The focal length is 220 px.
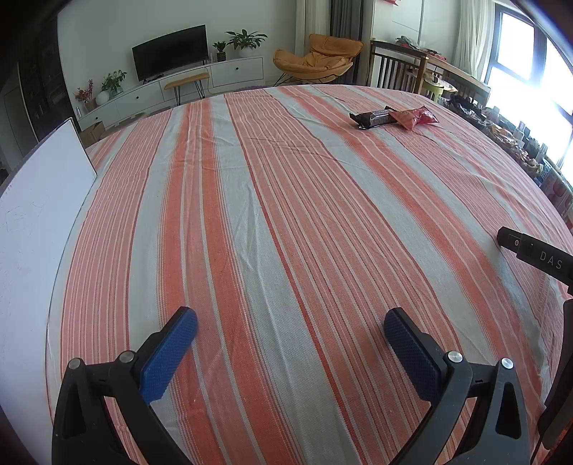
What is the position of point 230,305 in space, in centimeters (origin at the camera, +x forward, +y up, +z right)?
(11.8, -3.4, -3.3)

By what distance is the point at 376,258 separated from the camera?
0.135 metres

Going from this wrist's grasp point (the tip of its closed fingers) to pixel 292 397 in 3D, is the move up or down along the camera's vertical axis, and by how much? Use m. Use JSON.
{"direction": "down", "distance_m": 0.039}

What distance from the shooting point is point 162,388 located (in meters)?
0.062

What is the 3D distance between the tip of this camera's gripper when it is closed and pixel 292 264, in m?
0.024

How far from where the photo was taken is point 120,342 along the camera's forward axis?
0.099 metres

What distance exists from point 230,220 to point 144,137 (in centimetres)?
26.8

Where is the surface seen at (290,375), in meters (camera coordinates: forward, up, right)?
(0.096, -0.064, 0.001)

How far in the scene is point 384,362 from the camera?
97 millimetres

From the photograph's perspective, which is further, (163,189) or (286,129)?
(286,129)

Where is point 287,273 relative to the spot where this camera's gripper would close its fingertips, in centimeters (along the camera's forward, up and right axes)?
(0.0, 1.8, 0.0)

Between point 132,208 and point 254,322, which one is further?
point 132,208

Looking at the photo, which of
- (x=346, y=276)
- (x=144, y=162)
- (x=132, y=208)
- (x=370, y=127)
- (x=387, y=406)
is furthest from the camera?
(x=370, y=127)

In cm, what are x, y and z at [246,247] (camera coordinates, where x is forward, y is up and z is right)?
(14.1, -0.1, -2.8)

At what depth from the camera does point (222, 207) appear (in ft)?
0.535

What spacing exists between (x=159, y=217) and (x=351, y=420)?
192 millimetres

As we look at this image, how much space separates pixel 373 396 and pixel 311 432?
36 mm

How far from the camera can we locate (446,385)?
46mm

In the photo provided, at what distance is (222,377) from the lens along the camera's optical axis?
9.4 centimetres

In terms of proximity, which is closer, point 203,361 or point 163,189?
point 203,361

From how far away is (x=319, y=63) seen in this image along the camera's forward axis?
143.7cm

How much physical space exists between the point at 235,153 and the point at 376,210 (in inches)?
5.90

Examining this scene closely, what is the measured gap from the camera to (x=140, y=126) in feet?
1.009

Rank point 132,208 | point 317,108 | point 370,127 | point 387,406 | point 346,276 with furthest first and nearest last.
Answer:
point 317,108 > point 370,127 > point 132,208 > point 346,276 > point 387,406

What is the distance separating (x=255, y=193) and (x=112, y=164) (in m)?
0.246

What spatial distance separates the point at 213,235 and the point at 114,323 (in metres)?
0.096

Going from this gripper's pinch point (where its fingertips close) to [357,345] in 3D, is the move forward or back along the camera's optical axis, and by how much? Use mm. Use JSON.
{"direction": "back", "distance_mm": 27}
